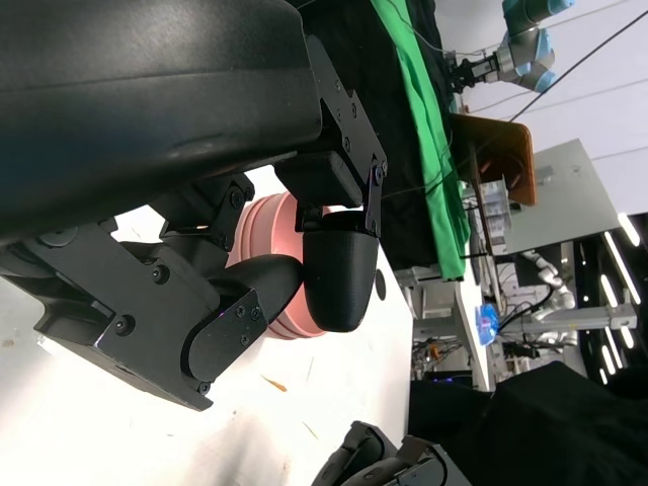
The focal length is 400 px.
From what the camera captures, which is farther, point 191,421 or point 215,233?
point 191,421

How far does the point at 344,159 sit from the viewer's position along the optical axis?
0.12m

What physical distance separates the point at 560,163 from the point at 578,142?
0.392ft

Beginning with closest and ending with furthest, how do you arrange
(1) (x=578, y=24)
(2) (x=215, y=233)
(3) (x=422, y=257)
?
1. (2) (x=215, y=233)
2. (3) (x=422, y=257)
3. (1) (x=578, y=24)

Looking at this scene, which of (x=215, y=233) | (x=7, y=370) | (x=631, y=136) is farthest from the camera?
(x=631, y=136)

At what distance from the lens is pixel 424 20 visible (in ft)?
3.66

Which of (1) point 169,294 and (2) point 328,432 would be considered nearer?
(1) point 169,294

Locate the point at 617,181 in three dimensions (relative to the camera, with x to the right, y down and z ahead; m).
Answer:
(1.595, -0.340, 2.205)

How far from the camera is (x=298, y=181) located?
0.426 ft

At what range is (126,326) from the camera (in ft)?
0.26

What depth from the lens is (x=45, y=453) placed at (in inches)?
7.81

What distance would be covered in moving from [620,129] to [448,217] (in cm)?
159.5

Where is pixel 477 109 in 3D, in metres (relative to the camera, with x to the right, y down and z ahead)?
(0.725, -0.654, 1.961)

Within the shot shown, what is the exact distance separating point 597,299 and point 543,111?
2999 mm

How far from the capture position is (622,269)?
162.06 inches

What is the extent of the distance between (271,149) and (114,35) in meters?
0.03

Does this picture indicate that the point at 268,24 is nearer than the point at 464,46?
Yes

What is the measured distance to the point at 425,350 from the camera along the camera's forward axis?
312.9 cm

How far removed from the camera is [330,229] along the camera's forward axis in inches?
5.47

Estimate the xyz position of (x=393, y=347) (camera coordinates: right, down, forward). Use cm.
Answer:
(11.8, 19.5, 74.6)

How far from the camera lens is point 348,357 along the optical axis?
21.96 inches

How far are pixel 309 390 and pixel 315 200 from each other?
353mm

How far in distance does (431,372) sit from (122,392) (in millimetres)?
3109
